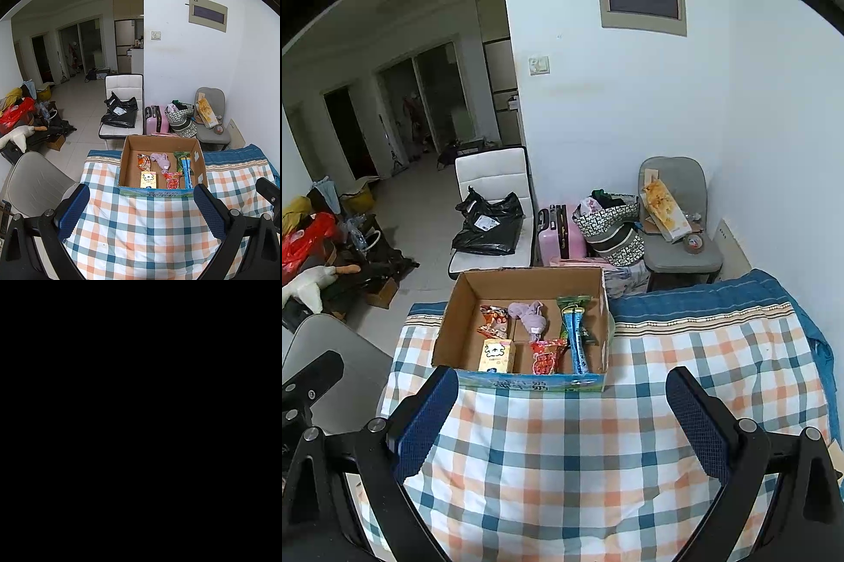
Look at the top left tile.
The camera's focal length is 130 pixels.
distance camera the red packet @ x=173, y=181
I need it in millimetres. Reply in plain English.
The z-distance from the camera to the red packet @ x=173, y=181 is 522 millimetres.
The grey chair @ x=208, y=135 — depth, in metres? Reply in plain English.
Seen from the camera, the grey chair @ x=208, y=135 lies at a depth of 1.181 metres.
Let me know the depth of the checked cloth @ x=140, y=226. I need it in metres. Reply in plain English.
The estimated depth of the checked cloth @ x=140, y=226 from the camera is 0.415 metres.
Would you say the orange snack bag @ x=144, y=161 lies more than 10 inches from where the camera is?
yes
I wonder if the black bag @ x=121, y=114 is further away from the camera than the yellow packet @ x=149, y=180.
yes
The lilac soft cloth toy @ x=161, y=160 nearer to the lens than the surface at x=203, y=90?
yes
